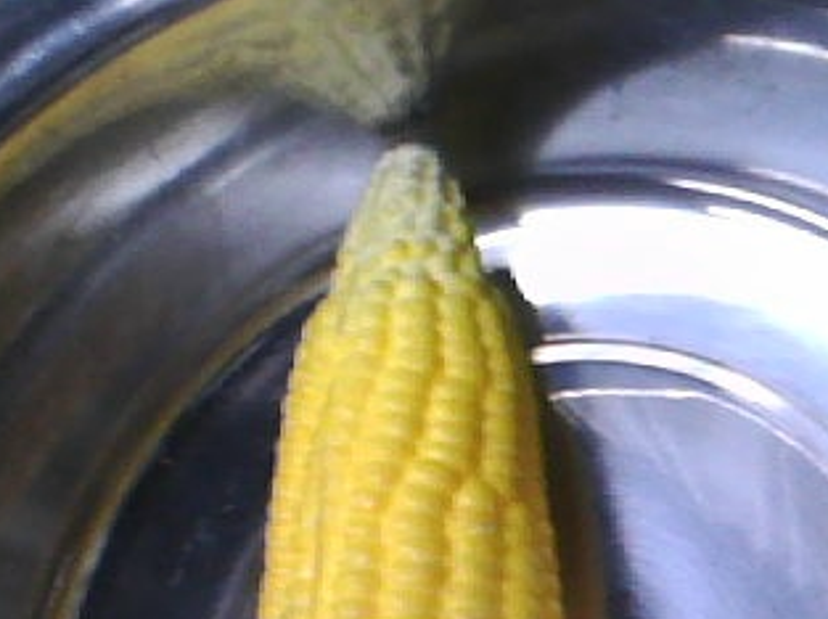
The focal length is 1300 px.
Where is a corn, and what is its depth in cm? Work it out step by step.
Pixel: (408, 591)
Edges: (267, 577), (559, 604)
Size in the image = sqrt((559 - 267)^2 + (604 - 577)^2) = 293 px
Actual size: about 4.4 cm
Distance from the camera = focal length * actual size / size in the image = 1300 * 4.4 / 293 = 19.5 cm
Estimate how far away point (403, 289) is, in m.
0.20
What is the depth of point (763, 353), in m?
0.22
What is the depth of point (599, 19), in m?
0.19
